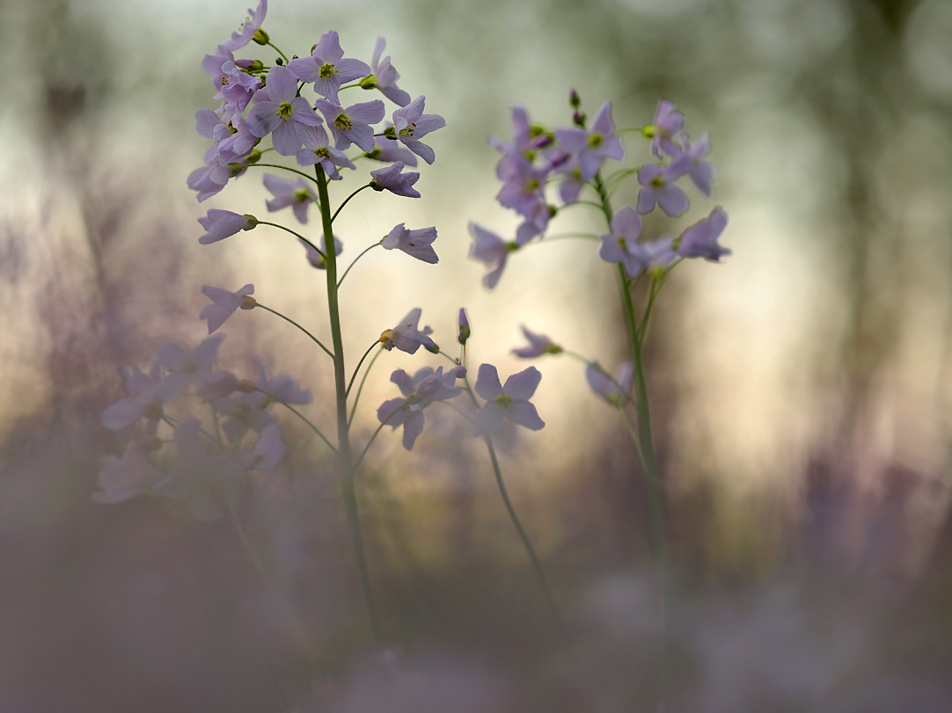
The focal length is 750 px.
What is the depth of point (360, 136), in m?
0.161
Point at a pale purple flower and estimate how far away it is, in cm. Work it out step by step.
Pixel: (281, 112)
Edge pixels: (274, 66), (288, 156)
Size in pixels = sqrt((288 - 274)^2 + (156 - 66)^2) = 91 px
Actual size: about 1.9 cm
Depth = focal length * actual size / size in pixels = 750 * 1.9 / 91 = 15.7 cm
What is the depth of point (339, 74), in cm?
16.2
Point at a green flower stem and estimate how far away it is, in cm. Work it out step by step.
Pixel: (646, 446)
Edge pixels: (600, 176), (664, 688)
Size in pixels = sqrt((664 - 600)^2 + (688 - 176)^2) = 516 px
Actual size: about 11.1 cm
Depth = focal length * actual size / size in pixels = 750 * 11.1 / 516 = 16.1 cm
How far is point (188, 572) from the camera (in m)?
0.189
